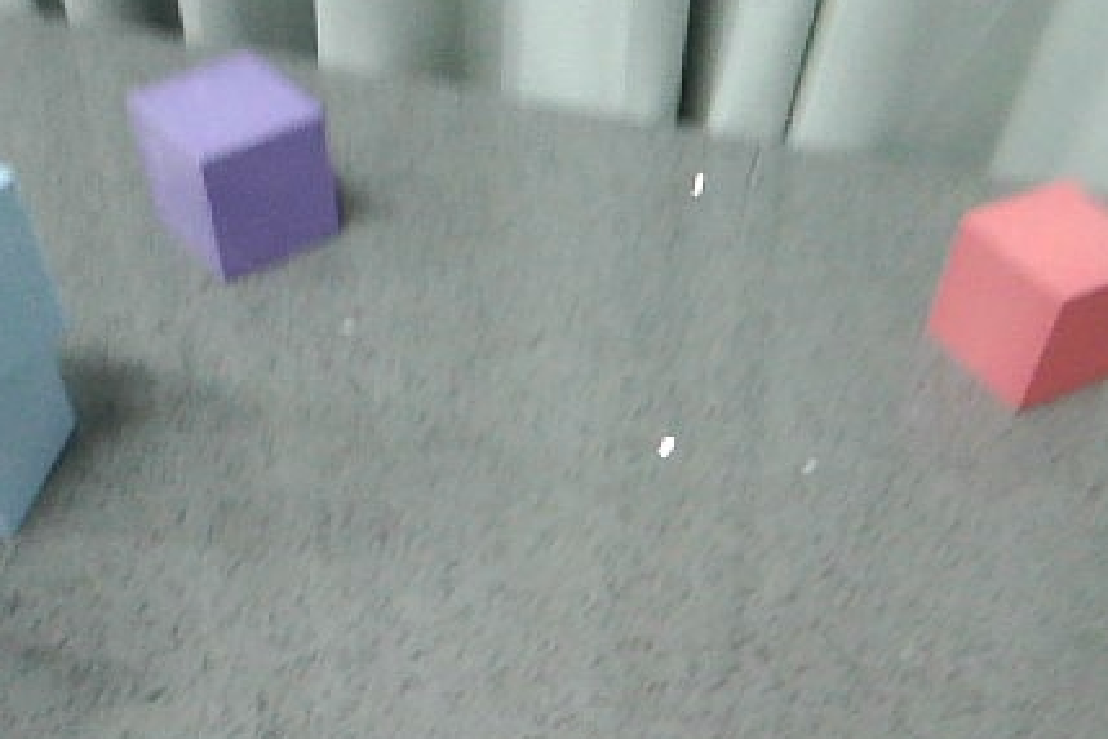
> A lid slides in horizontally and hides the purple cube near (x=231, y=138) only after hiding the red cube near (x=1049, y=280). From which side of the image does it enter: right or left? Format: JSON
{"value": "right"}
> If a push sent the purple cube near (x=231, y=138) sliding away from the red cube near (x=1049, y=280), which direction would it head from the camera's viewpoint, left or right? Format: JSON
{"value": "left"}
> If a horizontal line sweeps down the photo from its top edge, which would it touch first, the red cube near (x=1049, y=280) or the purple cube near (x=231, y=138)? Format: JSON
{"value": "the purple cube"}
